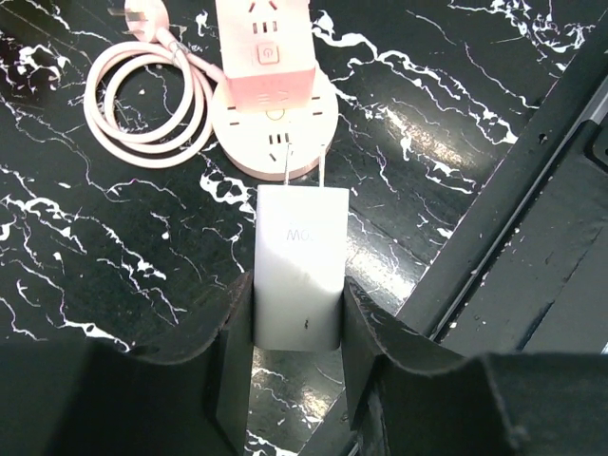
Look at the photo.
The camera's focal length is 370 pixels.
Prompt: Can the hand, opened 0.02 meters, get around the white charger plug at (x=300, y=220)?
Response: No.

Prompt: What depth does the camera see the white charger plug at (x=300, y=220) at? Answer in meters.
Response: Approximately 0.128 meters.

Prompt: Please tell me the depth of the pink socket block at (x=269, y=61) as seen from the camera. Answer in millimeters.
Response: The pink socket block at (x=269, y=61) sits about 232 millimeters away.

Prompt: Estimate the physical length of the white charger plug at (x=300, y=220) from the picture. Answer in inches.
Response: I'd guess 2.3 inches.

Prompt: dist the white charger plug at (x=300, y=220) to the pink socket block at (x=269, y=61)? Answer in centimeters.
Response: I'd say 14.8 centimeters.

